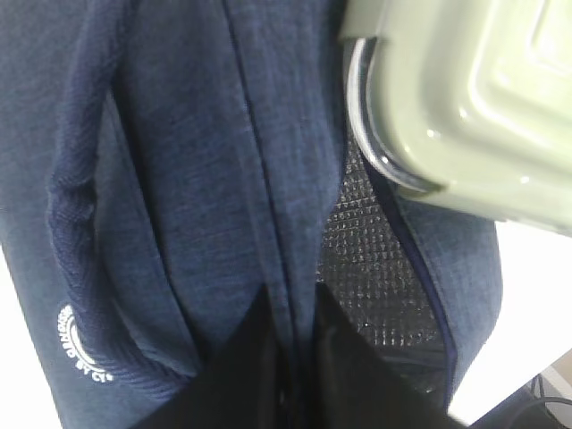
What is the distance between the camera and the spot at (277, 336)? Answer in a sentence.
Seen from the camera, the spot at (277, 336) lies at a depth of 3.5 inches.
Please give distance of the spot at (525, 257) from the spot at (287, 294). Answer in a sentence.
The Euclidean distance from the spot at (525, 257) to the spot at (287, 294) measures 13.3 inches.
Let me know the depth of the spot at (538, 290). Answer in a sentence.
From where the picture was taken, the spot at (538, 290) is about 14.5 inches away.
Distance between the spot at (320, 365) and the spot at (538, 290) please
Answer in a sentence.
The segment joining the spot at (320, 365) and the spot at (538, 290) has a length of 14.0 inches.
How far does the camera sit from the spot at (525, 257)? Answer in a sentence.
In this image, the depth of the spot at (525, 257) is roughly 14.4 inches.
Need depth of the spot at (287, 294) from the camera. Answer in a sentence.
The z-distance from the camera to the spot at (287, 294) is 3.7 inches.
So how far away from us is the spot at (374, 373) in this picture? Answer in a sentence.
Along the camera's viewing axis, the spot at (374, 373) is 3.0 inches out.
From the camera, how far is the spot at (320, 365)? Answer in a sentence.
From where the picture was taken, the spot at (320, 365) is about 3.2 inches away.
